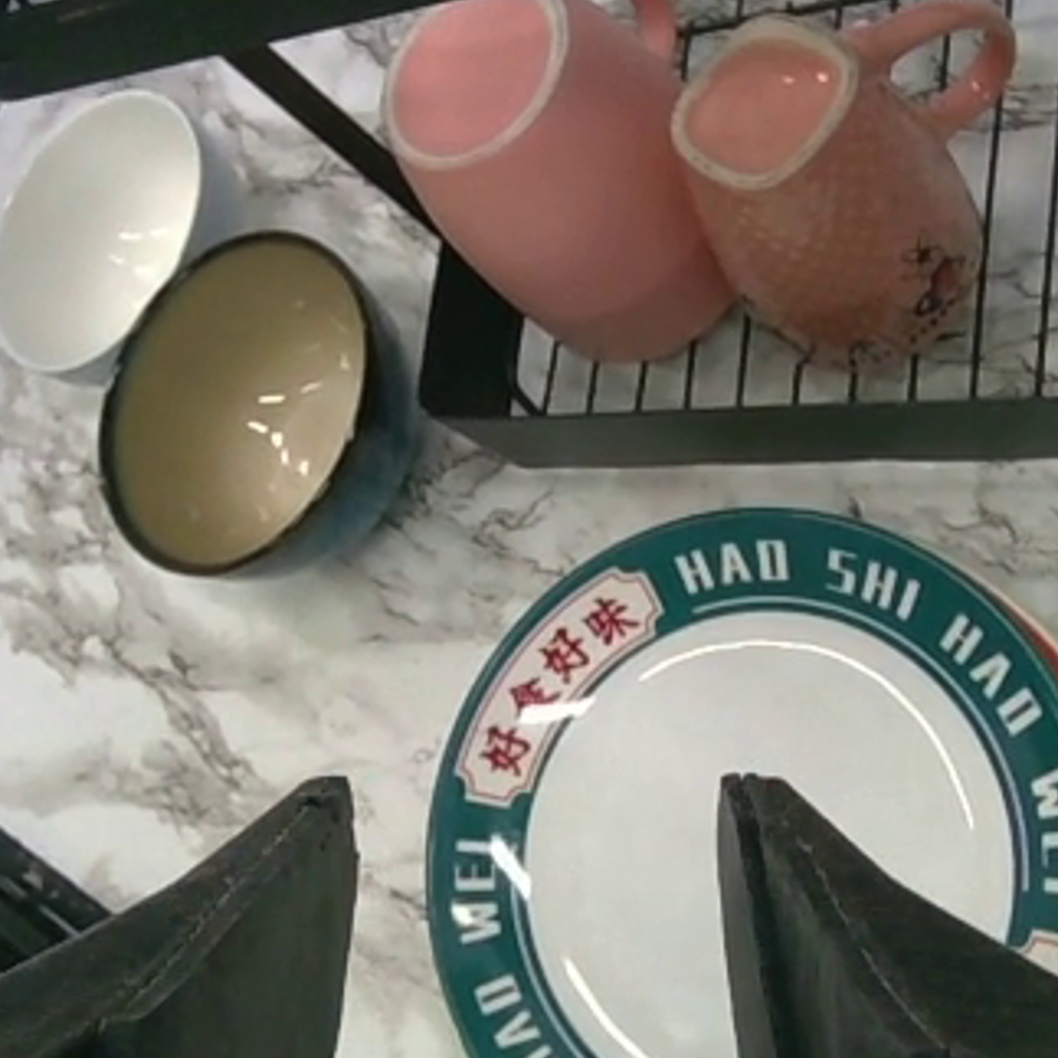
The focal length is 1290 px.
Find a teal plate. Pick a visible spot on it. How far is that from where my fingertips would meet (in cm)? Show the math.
Where the fingertips would meet: pixel (543, 810), depth ≈ 14.9 cm
Teal plate: pixel (797, 646), depth ≈ 37.4 cm
Forward = object depth − fingertip depth = 37.4 − 14.9 = 22.5 cm
Right of the fingertips ≈ 6.5 cm
Down from the fingertips ≈ -1.8 cm
Straight-line distance = √(forward² + right² + down²) = √(22.5² + 6.5² + (-1.8)²) = 23.5 cm
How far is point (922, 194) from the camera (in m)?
0.324
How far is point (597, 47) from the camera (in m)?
0.326
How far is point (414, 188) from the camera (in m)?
0.345
